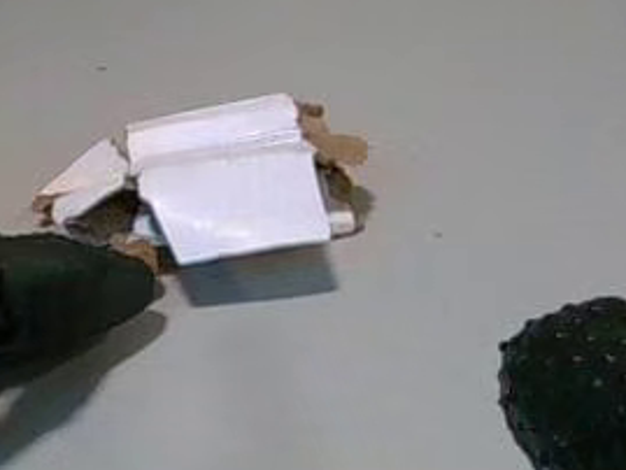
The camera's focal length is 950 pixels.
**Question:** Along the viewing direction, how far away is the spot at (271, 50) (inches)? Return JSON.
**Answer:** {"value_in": 15.6}

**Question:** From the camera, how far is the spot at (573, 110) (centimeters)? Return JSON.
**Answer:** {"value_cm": 32.9}

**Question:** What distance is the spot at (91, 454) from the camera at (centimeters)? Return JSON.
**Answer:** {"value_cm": 20.9}

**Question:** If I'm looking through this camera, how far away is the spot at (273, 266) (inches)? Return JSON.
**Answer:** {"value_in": 10.5}

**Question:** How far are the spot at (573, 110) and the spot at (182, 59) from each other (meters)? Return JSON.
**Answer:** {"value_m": 0.156}

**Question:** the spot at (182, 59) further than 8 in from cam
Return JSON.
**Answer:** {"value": true}

